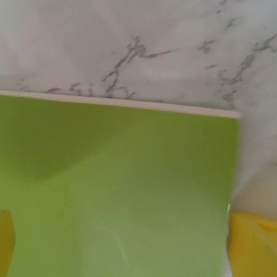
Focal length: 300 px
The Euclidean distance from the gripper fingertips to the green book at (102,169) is 0.7 in.
